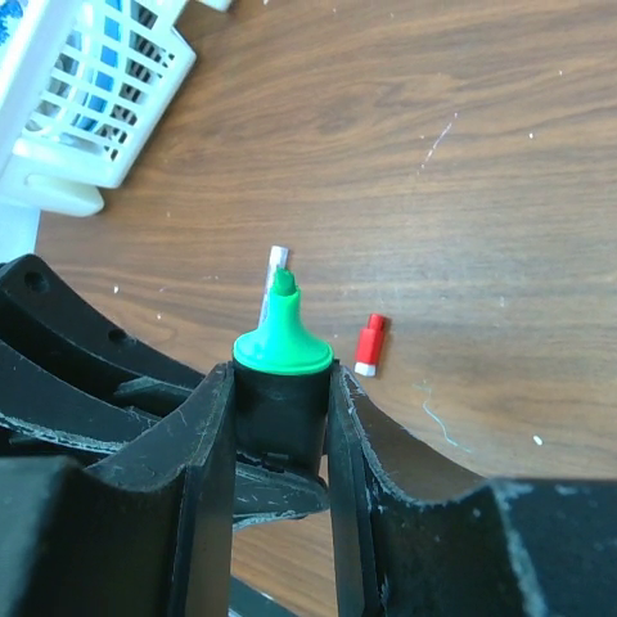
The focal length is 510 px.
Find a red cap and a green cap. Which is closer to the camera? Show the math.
Red cap: pixel (370, 343), depth ≈ 33.3 cm
Green cap: pixel (282, 347), depth ≈ 13.0 cm
Depths: 13.0 < 33.3
Closer to the camera: green cap
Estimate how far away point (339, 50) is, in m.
0.394
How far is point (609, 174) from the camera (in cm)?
26.7
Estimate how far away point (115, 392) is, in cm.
17.2
